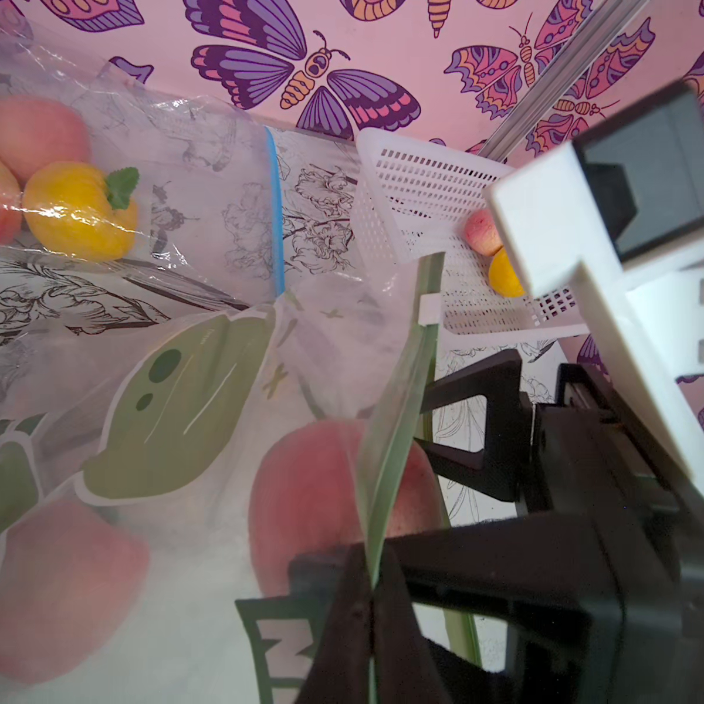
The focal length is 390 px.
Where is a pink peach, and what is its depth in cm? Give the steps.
Pixel: (34, 133)
Edges: (19, 95), (42, 167)
Size in the image = √((42 - 19)² + (167 - 95)²) = 76 px
Actual size ≈ 5.8 cm
Distance = focal length · actual size / size in the image = 390 · 5.8 / 76 = 29.8 cm
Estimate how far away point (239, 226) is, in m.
0.431
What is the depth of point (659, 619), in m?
0.072
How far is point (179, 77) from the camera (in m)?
0.469
